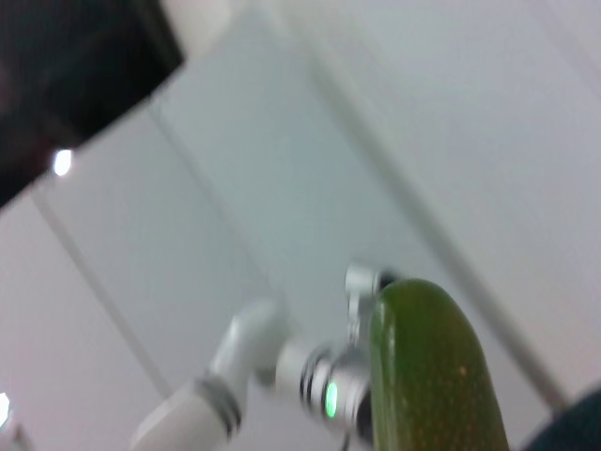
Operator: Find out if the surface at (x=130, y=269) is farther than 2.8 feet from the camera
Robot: Yes.
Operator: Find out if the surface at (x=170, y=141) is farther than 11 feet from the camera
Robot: No.
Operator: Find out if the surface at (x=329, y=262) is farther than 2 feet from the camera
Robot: Yes.
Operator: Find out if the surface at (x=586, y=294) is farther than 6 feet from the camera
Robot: No.
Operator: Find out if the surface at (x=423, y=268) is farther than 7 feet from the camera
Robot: No.
